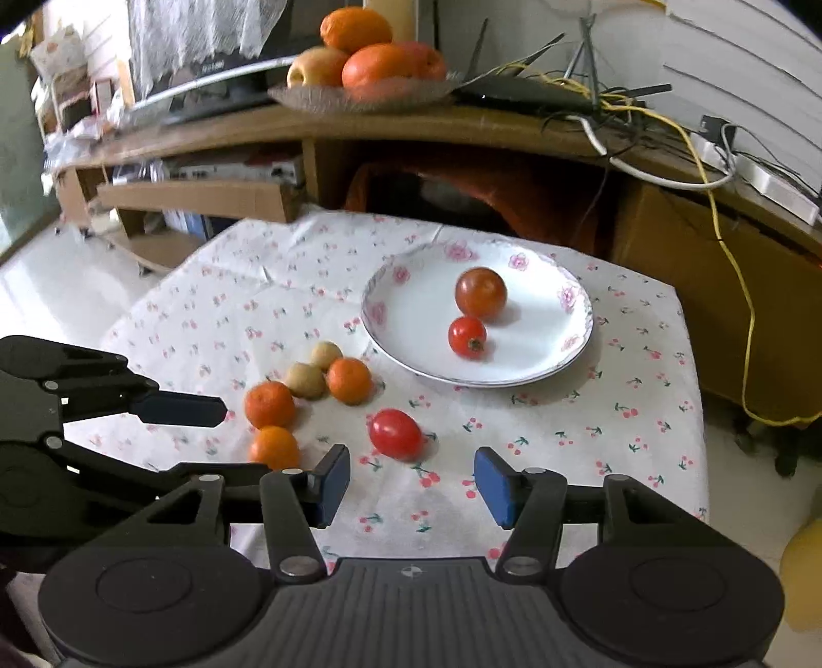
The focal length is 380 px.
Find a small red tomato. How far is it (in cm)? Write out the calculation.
Position in the image: (466, 337)
Edges: (467, 316), (467, 359)
Size in pixels = 359 − 316 = 43 px
True size ≈ 3.2 cm
Depth = focal length × true size / size in pixels = 380 × 3.2 / 43 = 28.3 cm
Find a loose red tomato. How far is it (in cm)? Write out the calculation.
Position in the image: (396, 434)
Edges: (369, 424), (425, 445)
Size in pixels = √((425 − 369)² + (445 − 424)²) = 60 px
True size ≈ 3.7 cm
Depth = focal length × true size / size in pixels = 380 × 3.7 / 60 = 23.4 cm
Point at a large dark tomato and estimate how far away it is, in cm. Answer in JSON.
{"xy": [480, 292], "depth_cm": 28.8}
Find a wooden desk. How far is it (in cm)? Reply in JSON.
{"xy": [462, 133], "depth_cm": 34.4}
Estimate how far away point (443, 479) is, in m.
0.226
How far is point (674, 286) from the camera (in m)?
0.356
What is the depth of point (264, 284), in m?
0.372
